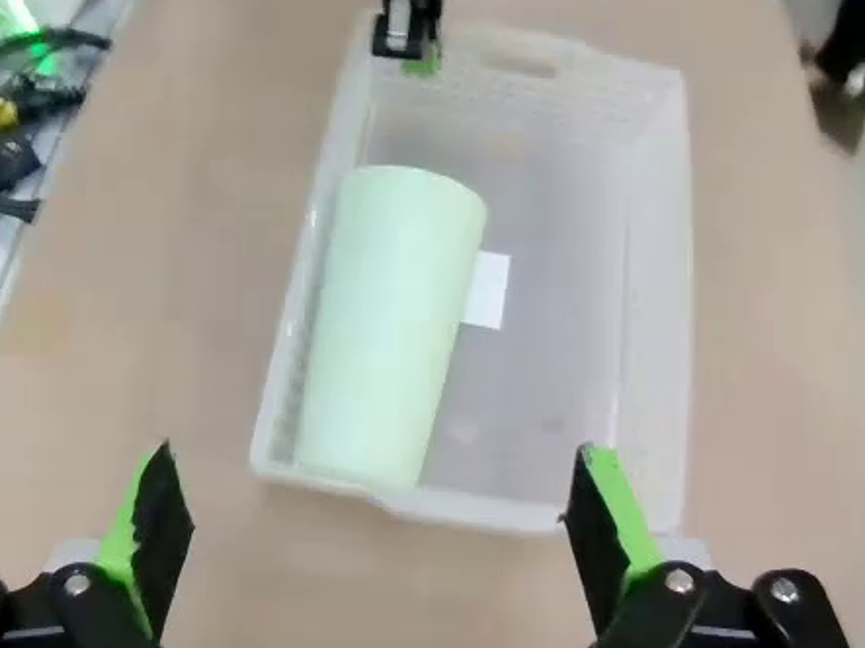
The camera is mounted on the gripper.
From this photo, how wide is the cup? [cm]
7.2 centimetres
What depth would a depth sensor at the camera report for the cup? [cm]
33.3 centimetres
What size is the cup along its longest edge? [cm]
15.4 centimetres
